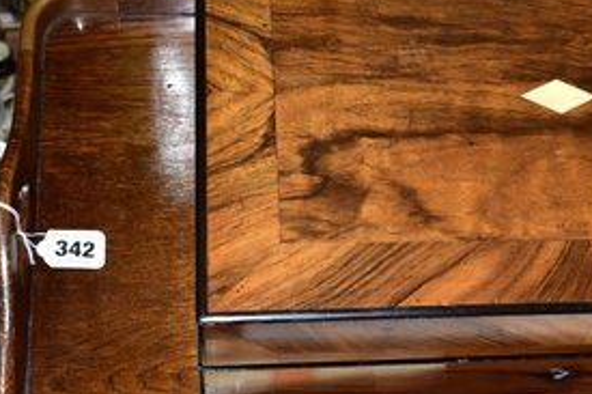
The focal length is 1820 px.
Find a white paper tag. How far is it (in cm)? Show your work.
Pixel: (74, 248)
Endpoints: (37, 246), (106, 250)
Apparent size = sqrt((106 - 37)**2 + (250 - 246)**2) = 69 px
True size ~ 4.1 cm
Distance = focal length * true size / apparent size = 1820 * 4.1 / 69 = 108.1 cm
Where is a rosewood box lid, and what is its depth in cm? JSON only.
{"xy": [534, 141], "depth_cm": 98.7}
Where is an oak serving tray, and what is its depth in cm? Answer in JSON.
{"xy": [151, 334], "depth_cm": 107.0}
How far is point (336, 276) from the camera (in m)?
0.938
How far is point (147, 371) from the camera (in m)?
1.057
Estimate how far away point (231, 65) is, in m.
0.984
